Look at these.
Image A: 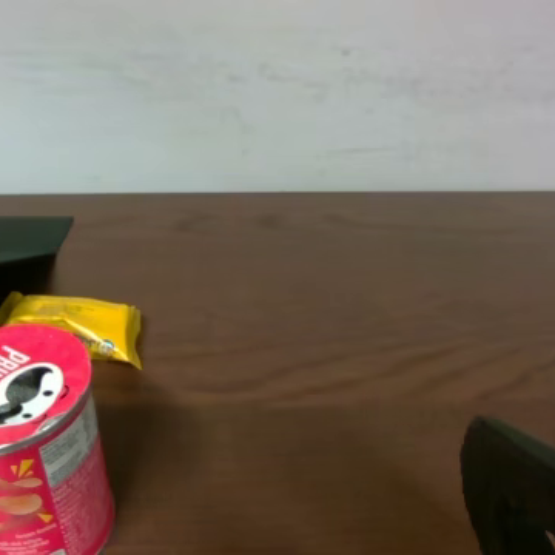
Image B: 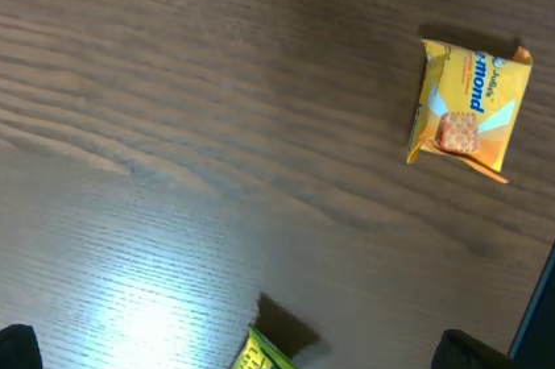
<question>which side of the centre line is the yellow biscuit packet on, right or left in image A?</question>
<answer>Left.</answer>
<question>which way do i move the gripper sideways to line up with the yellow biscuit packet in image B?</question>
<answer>Right.</answer>
